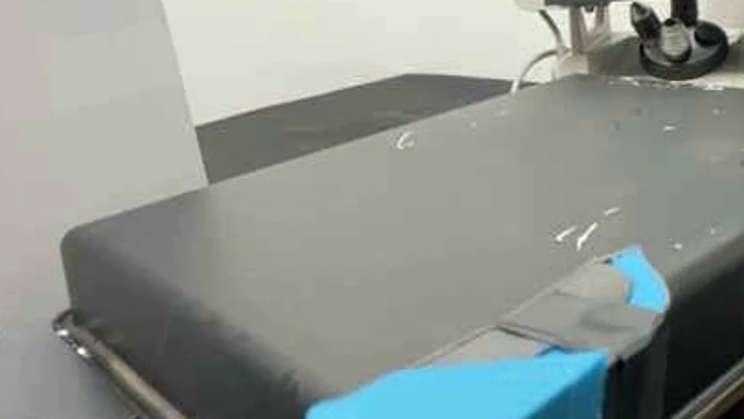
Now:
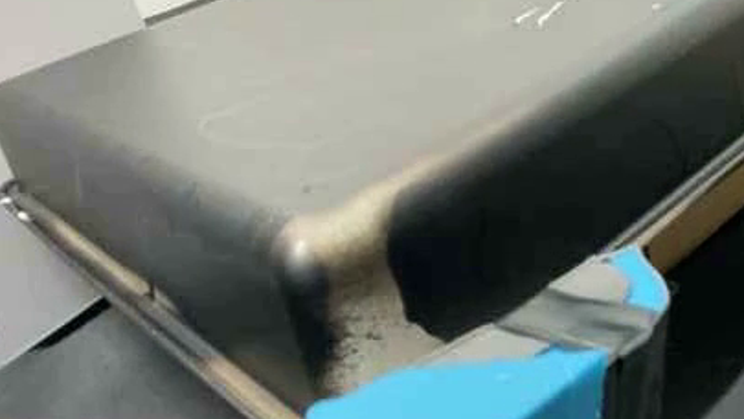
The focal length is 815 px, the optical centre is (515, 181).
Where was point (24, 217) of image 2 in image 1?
[84, 354]
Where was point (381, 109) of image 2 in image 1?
[447, 313]
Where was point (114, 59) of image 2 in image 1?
[188, 215]
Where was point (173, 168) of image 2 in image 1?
[269, 348]
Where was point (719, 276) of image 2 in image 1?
out of view
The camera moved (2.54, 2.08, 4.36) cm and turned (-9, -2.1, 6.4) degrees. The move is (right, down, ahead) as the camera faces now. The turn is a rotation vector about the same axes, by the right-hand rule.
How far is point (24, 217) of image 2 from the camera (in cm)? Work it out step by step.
In image 1: (84, 354)
Lens distortion: too large to triangulate
Estimated depth ≈ 32.0 cm
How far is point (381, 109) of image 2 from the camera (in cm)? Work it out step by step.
In image 1: (447, 313)
Lens distortion: small
Without the rotation = (447, 313) rotated by (9, 2.1, -6.4) degrees = (486, 189)
Parallax in x = 486 - 381 = 105 px
Pixels from centre = 486 - 515 = -29 px
Depth = (focal length * move right - pixels from centre * move ahead) / parallax = (815 * 2.54 - (-29) * 4.36) / 105 = (2070.1 - (-126.44)) / 105 = 2196.54 / 105 = 20.9 cm
